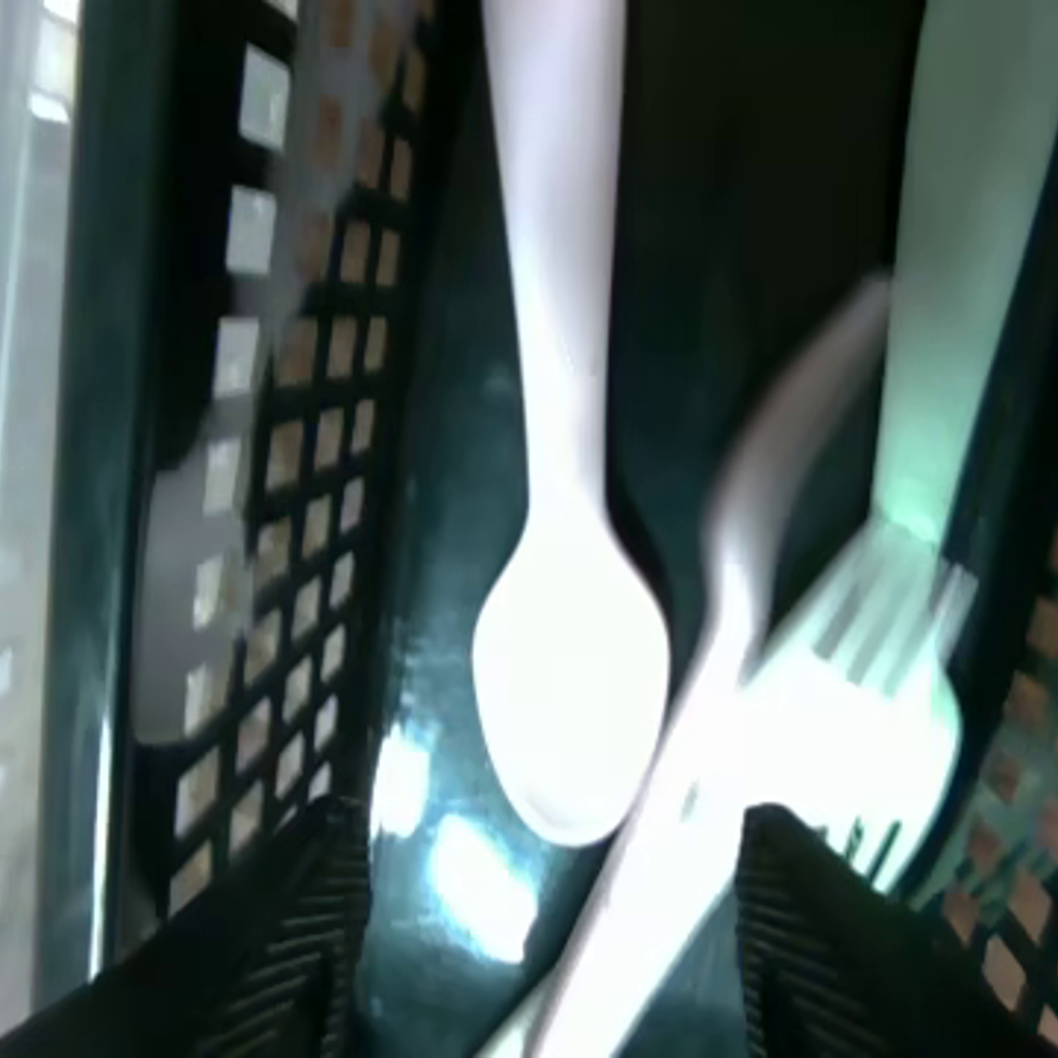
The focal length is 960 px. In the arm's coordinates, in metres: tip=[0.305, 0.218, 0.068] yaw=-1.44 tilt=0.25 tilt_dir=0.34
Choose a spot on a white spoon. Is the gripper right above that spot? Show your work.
White spoon: pixel (571, 656)
Going straight down, the gripper lands at: (571, 648)
Gap right in the image ≈ 0.001 m
Gap up in the image ≈ -0.001 m
Image right, in the arm's axes = (cos(yaw), sin(yaw)) = (cos(-1.44), sin(-1.44)) = (0.130, -0.991)
Image up, in the arm's axes = (-sin(yaw), cos(yaw)) = (0.991, 0.130)
Move = gap right × image right + gap up × image up = 0.001 × (0.130, -0.991) + (-0.001) × (0.991, 0.130) = (-0.001, -0.001) m
New position = tip + move = (0.305, 0.218) + (-0.001, -0.001) = (0.304, 0.217) m
Distance to move = √((-0.001)² + (-0.001)²) = 0.001 m
Lined up (within 0.02 m)? 0.001 < 0.02, so yes
